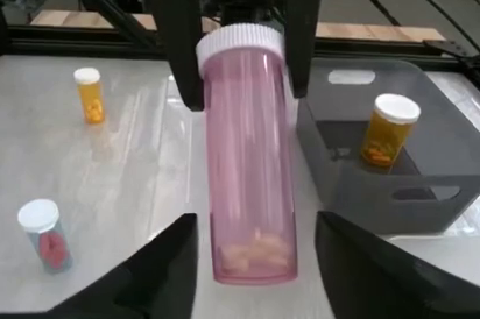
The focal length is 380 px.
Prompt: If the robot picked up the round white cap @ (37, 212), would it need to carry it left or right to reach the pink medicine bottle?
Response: right

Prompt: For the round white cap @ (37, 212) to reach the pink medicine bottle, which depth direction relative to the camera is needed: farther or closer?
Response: closer

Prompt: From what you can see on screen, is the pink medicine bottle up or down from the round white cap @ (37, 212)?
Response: up

